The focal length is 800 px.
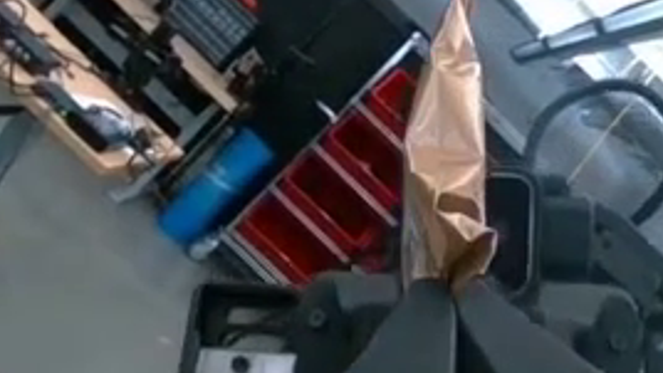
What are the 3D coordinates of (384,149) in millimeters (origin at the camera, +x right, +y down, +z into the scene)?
(299, -206, 4442)

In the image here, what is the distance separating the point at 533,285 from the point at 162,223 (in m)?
4.504

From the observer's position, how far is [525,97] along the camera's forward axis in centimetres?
473.1

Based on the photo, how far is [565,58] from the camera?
4.714 m

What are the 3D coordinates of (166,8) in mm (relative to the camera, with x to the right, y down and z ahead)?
(-968, -1055, 4796)

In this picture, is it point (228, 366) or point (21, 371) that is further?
point (21, 371)

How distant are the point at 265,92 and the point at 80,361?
2.217 metres

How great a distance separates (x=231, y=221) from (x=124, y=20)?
4.158 feet

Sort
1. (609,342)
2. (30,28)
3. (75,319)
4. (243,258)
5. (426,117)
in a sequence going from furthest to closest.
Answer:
(243,258) → (75,319) → (30,28) → (609,342) → (426,117)

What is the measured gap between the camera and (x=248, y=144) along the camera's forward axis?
451.6 centimetres

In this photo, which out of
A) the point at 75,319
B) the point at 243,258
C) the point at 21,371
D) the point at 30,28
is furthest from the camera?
the point at 243,258

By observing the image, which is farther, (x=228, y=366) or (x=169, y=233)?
(x=169, y=233)

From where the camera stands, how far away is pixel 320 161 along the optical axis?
445.5cm

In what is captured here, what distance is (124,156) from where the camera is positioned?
6.481 feet

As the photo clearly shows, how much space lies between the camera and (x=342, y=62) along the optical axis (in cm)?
471.4

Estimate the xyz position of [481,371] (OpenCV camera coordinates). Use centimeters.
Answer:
(1.5, 1.9, 8.0)

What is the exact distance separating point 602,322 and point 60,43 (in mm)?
2303

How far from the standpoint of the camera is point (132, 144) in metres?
2.074

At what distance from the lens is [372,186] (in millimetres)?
4440

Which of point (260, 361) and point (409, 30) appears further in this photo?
point (409, 30)

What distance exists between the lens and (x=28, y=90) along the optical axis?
1.827 meters

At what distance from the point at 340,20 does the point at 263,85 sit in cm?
60.5

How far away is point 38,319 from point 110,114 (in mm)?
1082
